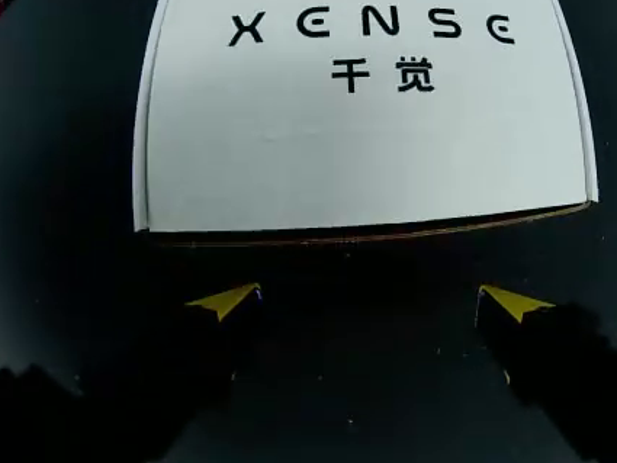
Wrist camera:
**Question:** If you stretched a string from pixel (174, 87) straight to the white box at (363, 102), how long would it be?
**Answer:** ~7.0 centimeters

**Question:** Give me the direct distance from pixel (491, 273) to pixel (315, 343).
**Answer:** ~9.8 centimeters

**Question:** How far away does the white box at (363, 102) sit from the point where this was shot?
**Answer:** ~9.1 centimeters

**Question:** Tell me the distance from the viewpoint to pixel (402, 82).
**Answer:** ~8.9 centimeters

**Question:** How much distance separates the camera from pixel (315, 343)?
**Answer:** ~15.3 centimeters

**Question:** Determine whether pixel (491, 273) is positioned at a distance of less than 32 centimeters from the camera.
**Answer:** Yep

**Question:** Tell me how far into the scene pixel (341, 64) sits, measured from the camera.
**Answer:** ~9.1 centimeters

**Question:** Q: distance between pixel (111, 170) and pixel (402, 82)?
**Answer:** ~16.8 centimeters

